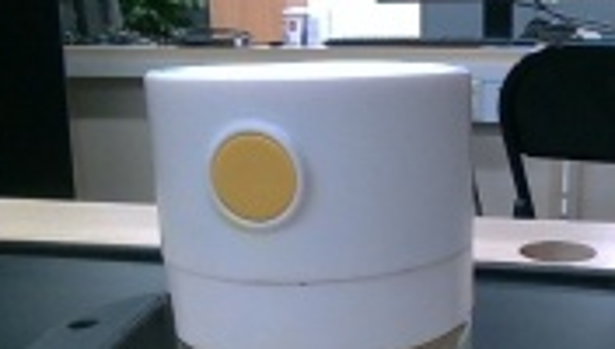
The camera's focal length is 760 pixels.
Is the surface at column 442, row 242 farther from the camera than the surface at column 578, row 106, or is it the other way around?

the surface at column 578, row 106

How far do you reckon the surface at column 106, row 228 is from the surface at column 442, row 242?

23.9 in

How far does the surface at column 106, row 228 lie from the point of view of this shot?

28.6 in

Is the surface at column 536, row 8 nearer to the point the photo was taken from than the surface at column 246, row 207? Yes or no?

no

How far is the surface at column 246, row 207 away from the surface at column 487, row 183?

61.0 in

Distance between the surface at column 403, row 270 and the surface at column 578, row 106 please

40.2 in

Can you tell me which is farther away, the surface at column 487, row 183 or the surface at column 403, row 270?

the surface at column 487, row 183

